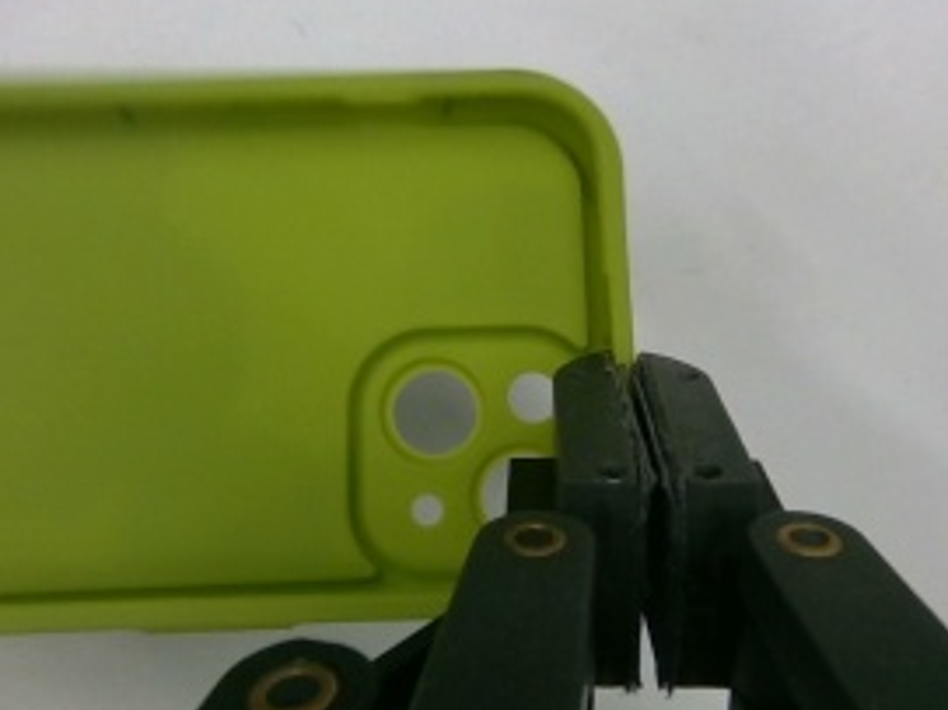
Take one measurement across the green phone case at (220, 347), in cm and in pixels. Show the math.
Real size ≈ 6.5 cm
Endpoints: (215, 82), (227, 628)
Apparent size = √((227 - 215)² + (628 - 82)²) = 546 px
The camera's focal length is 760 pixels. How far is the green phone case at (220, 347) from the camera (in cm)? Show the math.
Distance = focal length · real size / apparent size = 760 · 6.5 / 546 = 9.0 cm
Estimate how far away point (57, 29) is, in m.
0.182
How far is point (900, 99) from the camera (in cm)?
19.8
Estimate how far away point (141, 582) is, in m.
0.093
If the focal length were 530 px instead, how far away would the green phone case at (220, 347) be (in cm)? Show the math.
Distance = focal length · real size / apparent size = 530 · 6.5 / 546 = 6.3 cm
